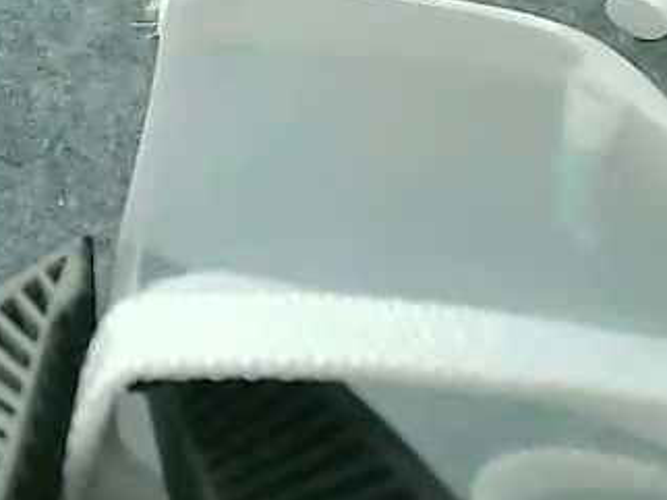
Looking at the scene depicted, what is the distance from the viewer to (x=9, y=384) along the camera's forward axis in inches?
4.02

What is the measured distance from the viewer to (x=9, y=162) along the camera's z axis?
23.6 cm

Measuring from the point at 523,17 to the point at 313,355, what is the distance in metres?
0.177

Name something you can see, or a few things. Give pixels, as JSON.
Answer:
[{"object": "translucent pouch", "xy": [369, 158]}]

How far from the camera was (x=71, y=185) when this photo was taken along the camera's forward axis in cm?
23.7

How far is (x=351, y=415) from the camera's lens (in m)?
0.099

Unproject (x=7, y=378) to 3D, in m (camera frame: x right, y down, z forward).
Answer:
(-0.036, 0.015, 0.103)

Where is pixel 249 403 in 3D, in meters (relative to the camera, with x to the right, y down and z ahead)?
(-0.009, 0.017, 0.103)

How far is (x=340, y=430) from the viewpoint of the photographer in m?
0.097

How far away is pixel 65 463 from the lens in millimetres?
107

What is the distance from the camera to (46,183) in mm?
236

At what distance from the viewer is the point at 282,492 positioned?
9.2cm
